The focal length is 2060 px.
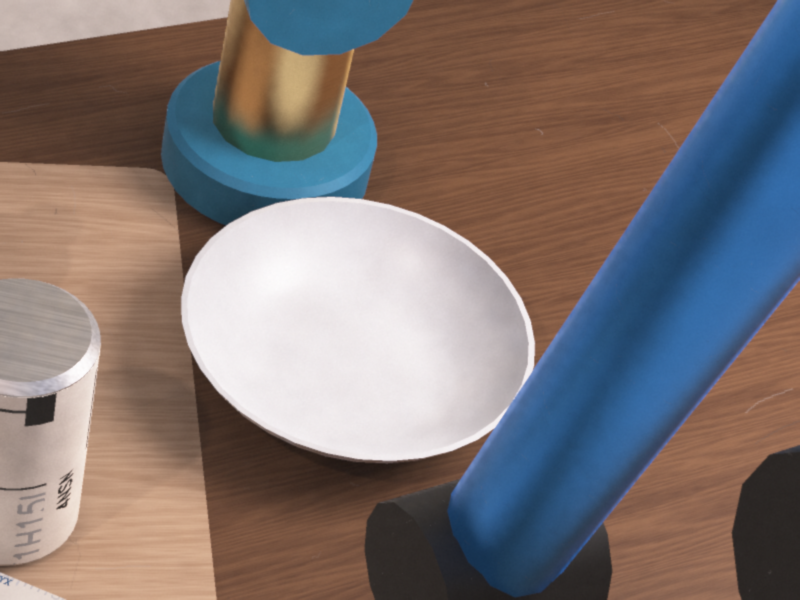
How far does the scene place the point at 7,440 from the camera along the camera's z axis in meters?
0.847

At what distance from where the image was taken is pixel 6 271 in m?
1.037

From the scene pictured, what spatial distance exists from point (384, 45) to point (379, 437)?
1.017 ft

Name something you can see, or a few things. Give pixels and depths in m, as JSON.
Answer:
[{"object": "bowl", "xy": [357, 329], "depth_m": 1.051}]

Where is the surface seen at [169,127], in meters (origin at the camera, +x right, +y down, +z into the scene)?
(-0.122, -0.091, 1.088)

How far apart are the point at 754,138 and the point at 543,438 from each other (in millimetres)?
163

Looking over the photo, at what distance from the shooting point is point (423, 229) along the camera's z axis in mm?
1069

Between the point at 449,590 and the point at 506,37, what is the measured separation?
0.588m

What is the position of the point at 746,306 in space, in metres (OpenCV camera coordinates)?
(0.098, 0.002, 0.582)

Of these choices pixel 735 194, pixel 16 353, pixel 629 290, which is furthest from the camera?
pixel 16 353

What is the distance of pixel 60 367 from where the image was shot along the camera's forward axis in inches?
32.98

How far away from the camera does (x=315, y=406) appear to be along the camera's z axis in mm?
1009

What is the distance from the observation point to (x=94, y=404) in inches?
38.88

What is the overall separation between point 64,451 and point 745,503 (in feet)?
1.509

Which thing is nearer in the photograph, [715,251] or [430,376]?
[715,251]

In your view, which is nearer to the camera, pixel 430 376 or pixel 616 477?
pixel 616 477

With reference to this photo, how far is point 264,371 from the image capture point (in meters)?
1.018

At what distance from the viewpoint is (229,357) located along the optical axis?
101.0cm
